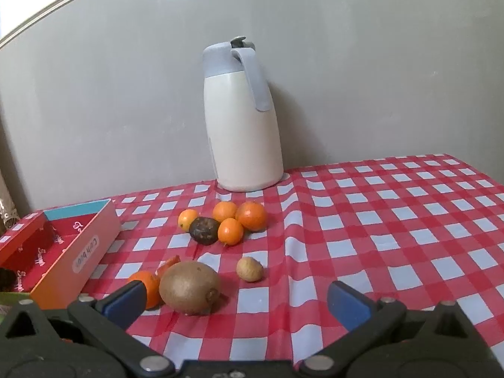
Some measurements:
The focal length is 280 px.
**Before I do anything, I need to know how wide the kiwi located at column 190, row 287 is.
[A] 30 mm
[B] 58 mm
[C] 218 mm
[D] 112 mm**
B

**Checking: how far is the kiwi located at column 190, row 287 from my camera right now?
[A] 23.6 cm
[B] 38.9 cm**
A

